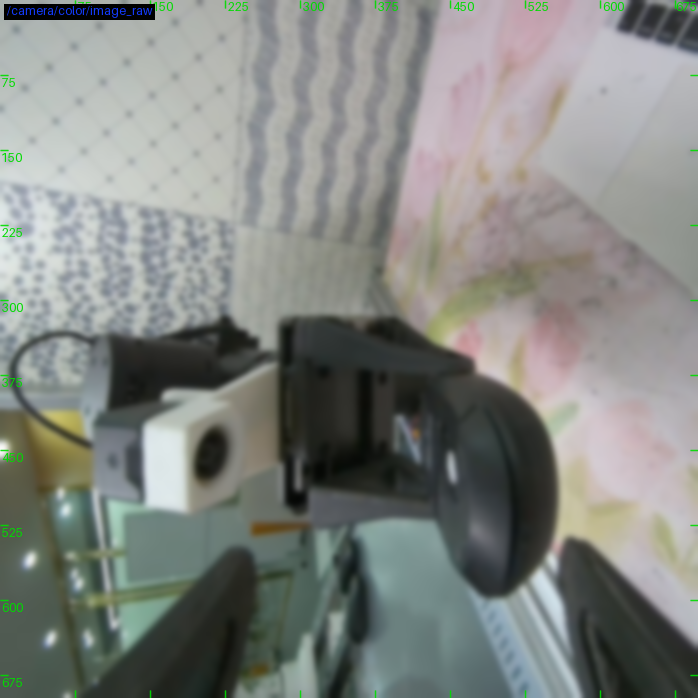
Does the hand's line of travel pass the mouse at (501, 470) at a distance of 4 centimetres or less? Yes.
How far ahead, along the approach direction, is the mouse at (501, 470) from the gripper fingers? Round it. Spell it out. Two centimetres.
